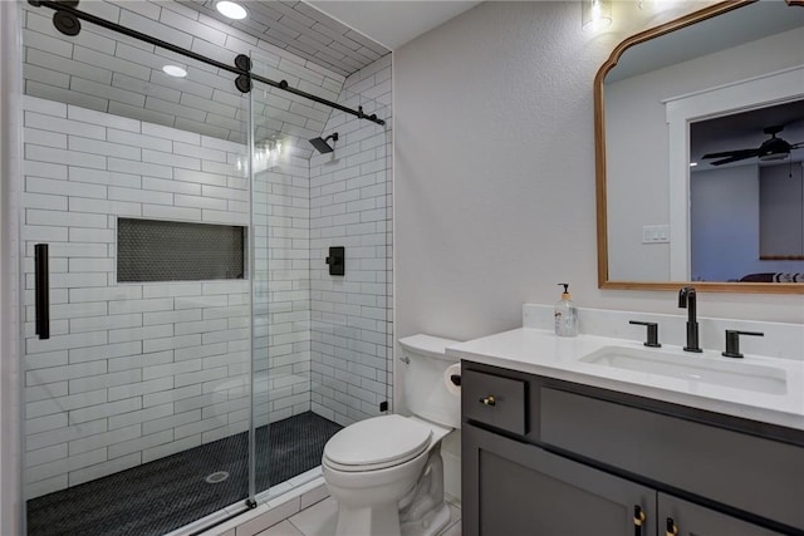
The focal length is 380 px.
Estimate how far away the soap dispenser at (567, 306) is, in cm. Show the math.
Opposite edges: (565, 283), (565, 336)
Real span ≈ 21.4 cm
Apparent span = 336 − 283 = 53 px
Distance from the camera = focal length × real span ÷ apparent span = 380 × 21.4 ÷ 53 = 153.4 cm
